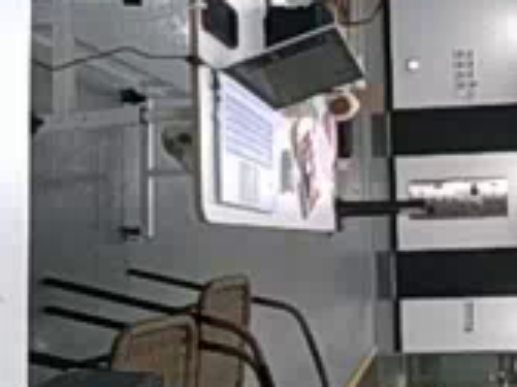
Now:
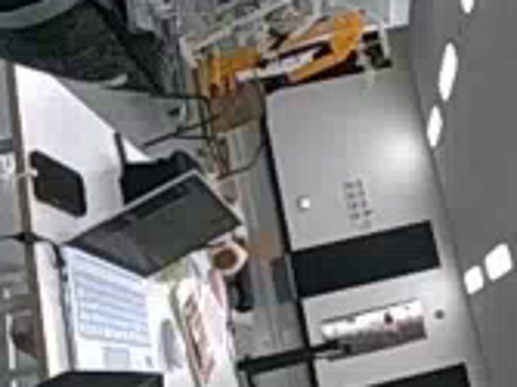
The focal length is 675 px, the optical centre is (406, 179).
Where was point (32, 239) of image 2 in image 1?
[197, 62]
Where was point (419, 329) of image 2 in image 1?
[502, 206]
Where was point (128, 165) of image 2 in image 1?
[271, 7]
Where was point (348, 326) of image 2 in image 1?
[434, 190]
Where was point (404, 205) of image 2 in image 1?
[510, 83]
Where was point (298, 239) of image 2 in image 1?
[401, 99]
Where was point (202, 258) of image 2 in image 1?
[320, 102]
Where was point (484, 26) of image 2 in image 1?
out of view
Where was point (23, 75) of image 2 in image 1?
out of view
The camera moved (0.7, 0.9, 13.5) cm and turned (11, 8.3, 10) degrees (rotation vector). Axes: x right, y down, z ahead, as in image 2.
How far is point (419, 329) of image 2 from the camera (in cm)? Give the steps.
Same point in image 1: (502, 206)
Lens distortion: small
With the camera's turn undone = (502, 206) rotated by (-11, -8.3, -10) degrees = (420, 328)
Shift in x = 420 − 419 = 1 px, too small to triangulate
Depth ≈ 807.8 cm
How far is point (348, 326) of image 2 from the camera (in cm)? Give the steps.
Same point in image 1: (434, 190)
Lens distortion: small
With the camera's turn undone = (434, 190) rotated by (-11, -8.3, -10) degrees = (349, 325)
Shift in x = 349 − 348 = 1 px, too small to triangulate
Depth ≈ 791.3 cm
